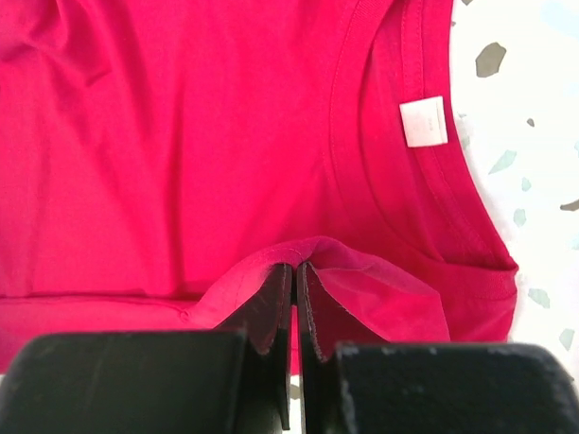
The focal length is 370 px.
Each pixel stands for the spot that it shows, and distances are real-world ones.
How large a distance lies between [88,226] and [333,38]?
25.8 centimetres

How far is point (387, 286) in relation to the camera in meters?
0.20

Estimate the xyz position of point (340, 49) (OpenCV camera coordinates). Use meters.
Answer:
(0.031, -0.102, 0.228)

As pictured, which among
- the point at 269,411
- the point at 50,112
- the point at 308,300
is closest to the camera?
the point at 269,411

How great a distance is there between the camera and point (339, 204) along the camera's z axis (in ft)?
0.82

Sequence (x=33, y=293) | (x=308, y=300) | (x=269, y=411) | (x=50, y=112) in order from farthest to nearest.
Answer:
(x=33, y=293) → (x=50, y=112) → (x=308, y=300) → (x=269, y=411)

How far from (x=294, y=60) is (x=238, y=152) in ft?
0.24

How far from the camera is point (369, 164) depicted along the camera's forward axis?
239mm

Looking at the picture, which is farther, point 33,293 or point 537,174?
point 33,293

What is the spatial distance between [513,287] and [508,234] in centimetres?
3.2

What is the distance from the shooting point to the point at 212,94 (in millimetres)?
263

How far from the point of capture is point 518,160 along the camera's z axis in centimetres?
21.2

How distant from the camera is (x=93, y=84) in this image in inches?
11.73

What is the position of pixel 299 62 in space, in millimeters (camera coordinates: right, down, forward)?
(6, -98, 237)

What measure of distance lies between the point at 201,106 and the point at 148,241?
0.12m

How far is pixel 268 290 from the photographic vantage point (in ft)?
0.35

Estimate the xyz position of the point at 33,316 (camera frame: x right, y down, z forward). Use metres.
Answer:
(-0.261, 0.101, 0.379)

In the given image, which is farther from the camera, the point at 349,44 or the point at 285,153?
the point at 285,153

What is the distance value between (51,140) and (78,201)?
0.186 ft

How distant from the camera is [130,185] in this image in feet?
1.00

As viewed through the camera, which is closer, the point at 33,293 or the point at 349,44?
the point at 349,44

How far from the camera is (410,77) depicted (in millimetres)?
218

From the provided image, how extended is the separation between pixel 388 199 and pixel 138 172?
0.637 ft
